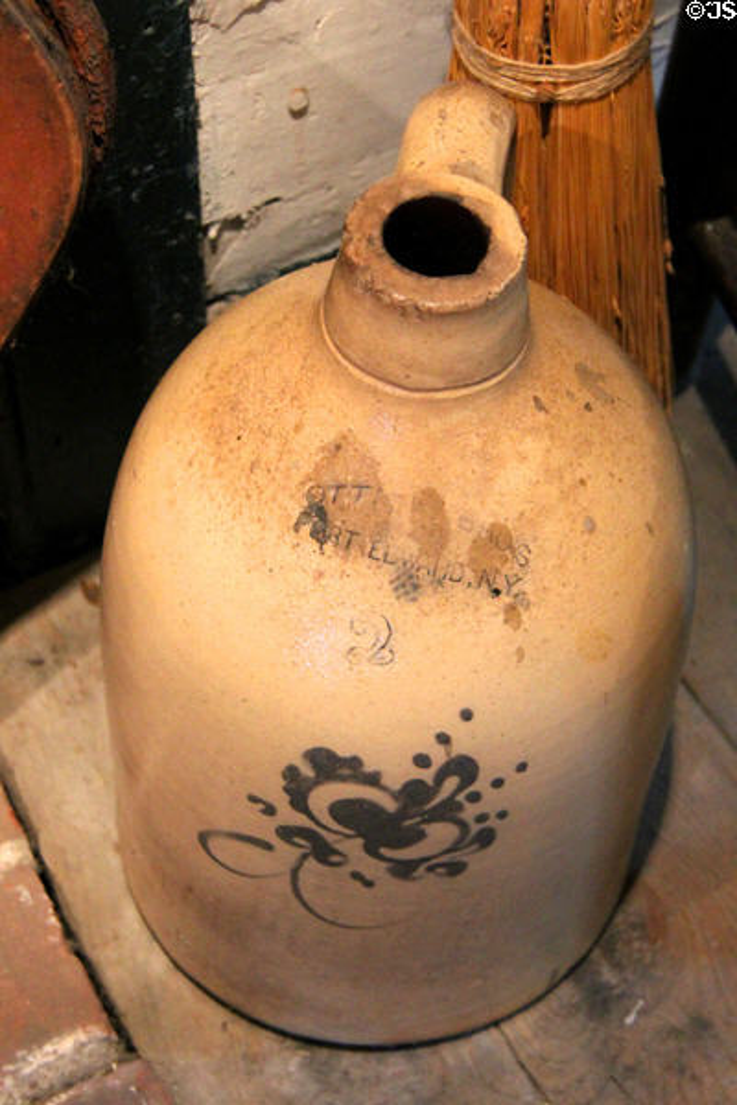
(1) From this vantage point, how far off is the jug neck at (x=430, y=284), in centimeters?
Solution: Estimated at 86.3 cm.
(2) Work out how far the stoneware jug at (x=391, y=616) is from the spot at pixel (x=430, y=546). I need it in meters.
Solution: Looks like 0.030 m.
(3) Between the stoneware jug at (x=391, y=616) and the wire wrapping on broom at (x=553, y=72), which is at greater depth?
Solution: I think the wire wrapping on broom.
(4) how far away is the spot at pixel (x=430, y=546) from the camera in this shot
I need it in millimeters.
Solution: The camera is 891 mm from the spot at pixel (x=430, y=546).
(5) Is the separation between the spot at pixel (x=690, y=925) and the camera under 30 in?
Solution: no
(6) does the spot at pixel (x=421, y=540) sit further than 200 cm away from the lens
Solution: no
